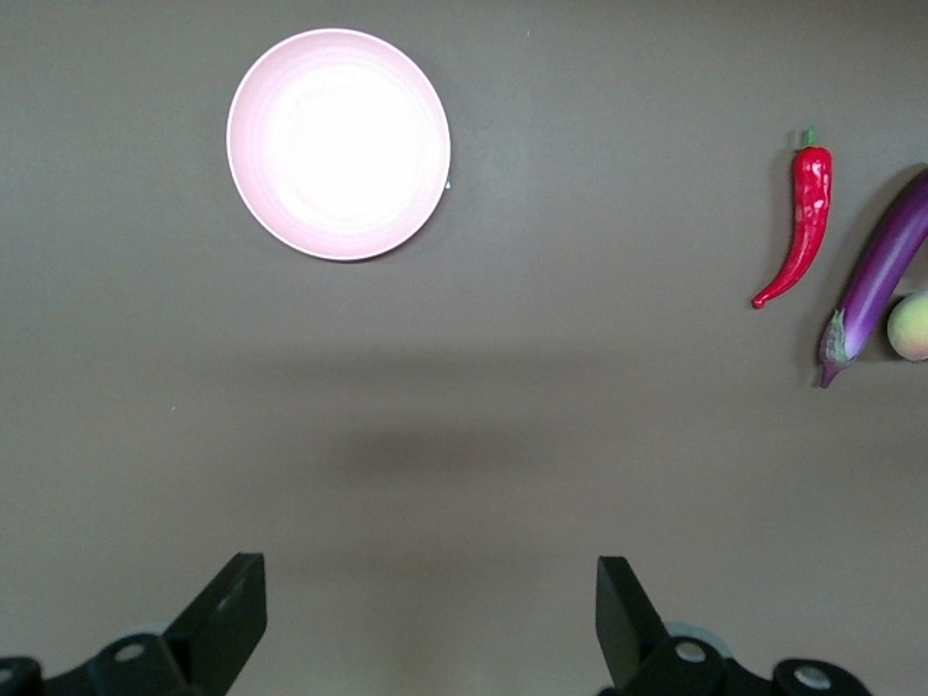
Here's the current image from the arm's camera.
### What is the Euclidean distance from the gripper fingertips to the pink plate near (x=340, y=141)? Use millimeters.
447 millimeters.

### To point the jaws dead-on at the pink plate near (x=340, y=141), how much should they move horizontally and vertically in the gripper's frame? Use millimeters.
Left by 108 millimeters, then up by 226 millimeters.

